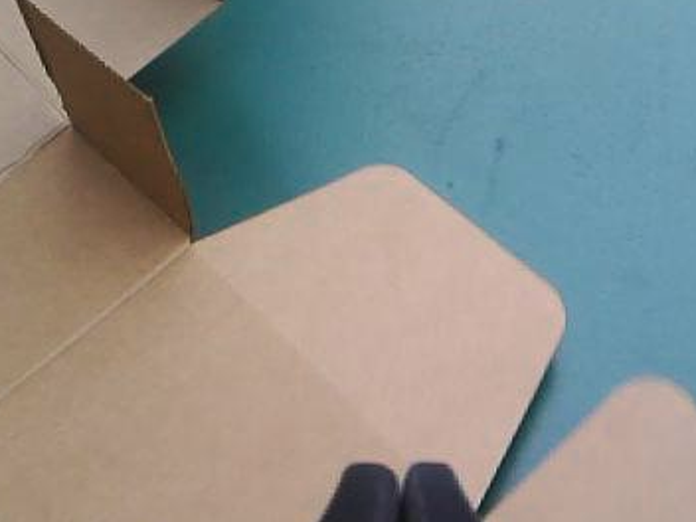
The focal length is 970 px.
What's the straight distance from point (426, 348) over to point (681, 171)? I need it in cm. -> Approximately 17.0 centimeters.
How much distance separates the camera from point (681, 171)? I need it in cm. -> Approximately 49.1 centimeters.
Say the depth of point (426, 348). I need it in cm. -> It's roughly 42.9 centimeters from the lens.
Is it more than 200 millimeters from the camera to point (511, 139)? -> yes
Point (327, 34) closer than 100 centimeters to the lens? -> yes
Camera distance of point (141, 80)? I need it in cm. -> Around 55.8 centimeters.
